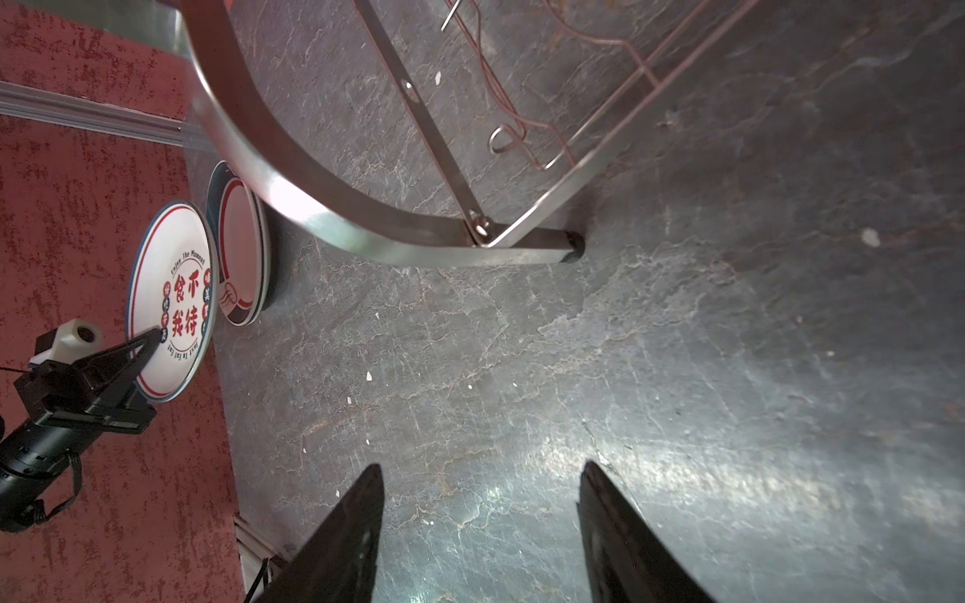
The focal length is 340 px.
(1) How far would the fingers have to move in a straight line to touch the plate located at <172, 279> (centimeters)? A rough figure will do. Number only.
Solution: 45
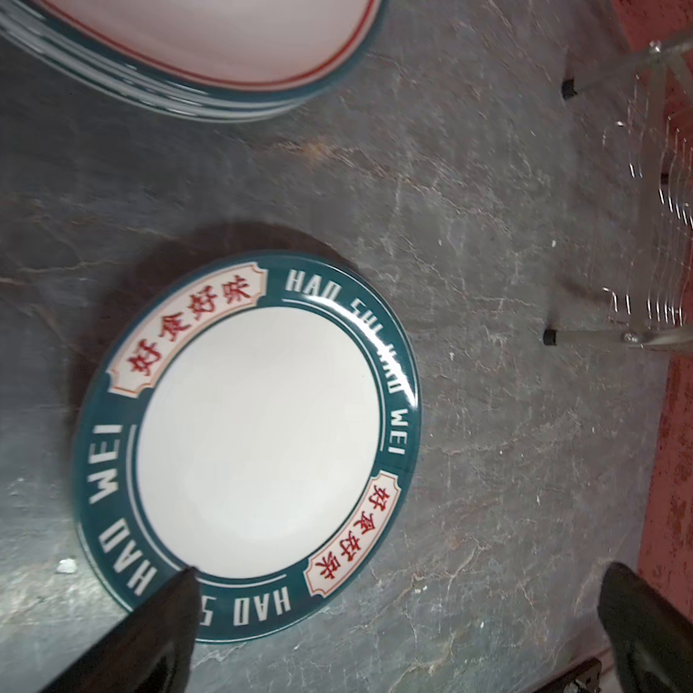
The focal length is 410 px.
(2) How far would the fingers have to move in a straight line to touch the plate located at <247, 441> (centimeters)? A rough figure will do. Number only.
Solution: 13
